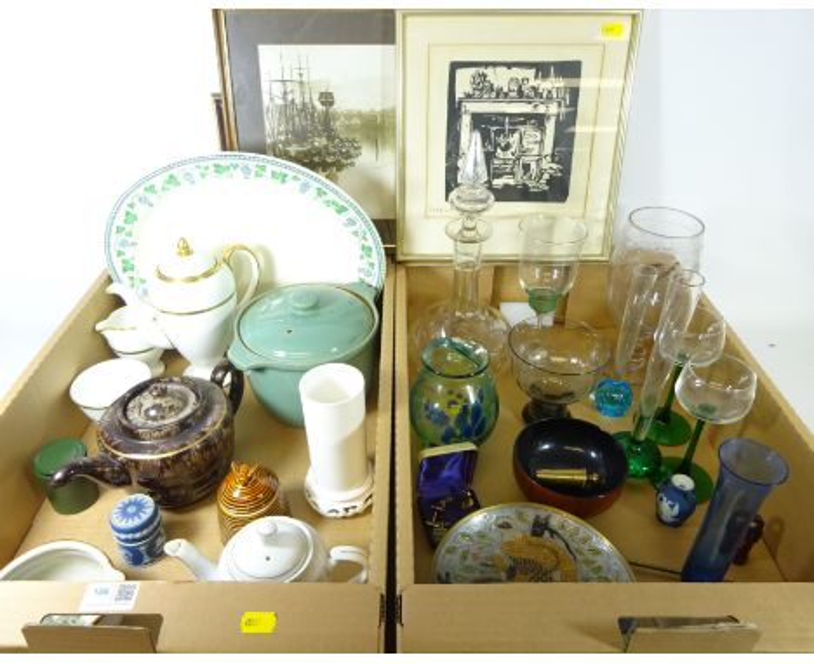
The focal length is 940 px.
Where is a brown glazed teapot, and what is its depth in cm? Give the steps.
Location: (166, 438)
Edges: (53, 487), (242, 395)
Apparent span = √((242 − 53)² + (487 − 395)²) = 210 px
Physical span ≈ 21.1 cm
Depth = focal length × physical span ÷ apparent span = 940 × 21.1 ÷ 210 = 94.4 cm
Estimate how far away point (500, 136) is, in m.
1.15
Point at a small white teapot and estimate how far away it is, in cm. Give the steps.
Location: (270, 555)
Edges: (164, 551), (366, 557)
Apparent span = √((366 − 164)² + (557 − 551)²) = 202 px
Physical span ≈ 17.8 cm
Depth = focal length × physical span ÷ apparent span = 940 × 17.8 ÷ 202 = 82.8 cm
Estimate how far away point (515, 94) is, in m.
1.12
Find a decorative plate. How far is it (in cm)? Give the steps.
Location: (244, 216)
Edges: (112, 212), (376, 233)
Apparent span = √((376 − 112)² + (233 − 212)²) = 265 px
Physical span ≈ 32.4 cm
Depth = focal length × physical span ÷ apparent span = 940 × 32.4 ÷ 265 = 114.9 cm
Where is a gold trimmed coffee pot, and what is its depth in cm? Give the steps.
Location: (193, 303)
Edges: (164, 346), (232, 245)
Apparent span = √((232 − 164)² + (346 − 245)²) = 122 px
Physical span ≈ 13.7 cm
Depth = focal length × physical span ÷ apparent span = 940 × 13.7 ÷ 122 = 105.6 cm
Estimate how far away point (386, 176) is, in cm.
118.9
